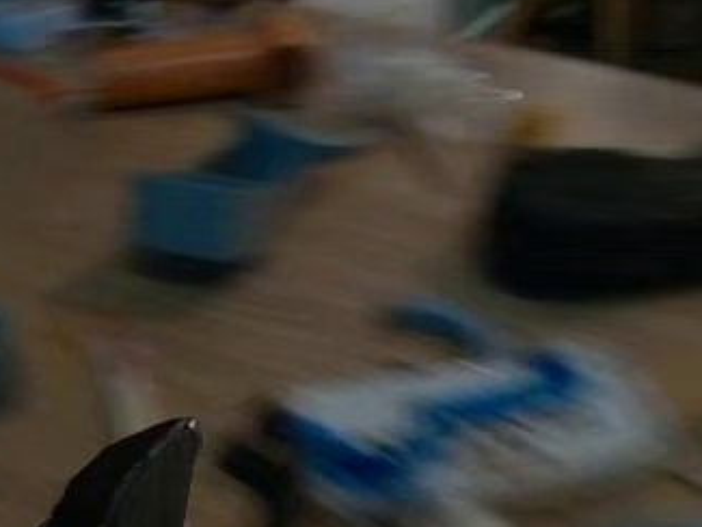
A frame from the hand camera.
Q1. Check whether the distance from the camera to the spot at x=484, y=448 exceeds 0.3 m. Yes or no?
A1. No.

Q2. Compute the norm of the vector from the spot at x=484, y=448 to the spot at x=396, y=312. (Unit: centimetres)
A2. Best guess: 9.3 cm.

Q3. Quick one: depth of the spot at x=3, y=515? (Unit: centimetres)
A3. It's roughly 23.6 cm from the lens.

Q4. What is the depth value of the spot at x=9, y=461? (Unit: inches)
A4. That's 10.0 in.

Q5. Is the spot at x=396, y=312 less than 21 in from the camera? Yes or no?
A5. Yes.

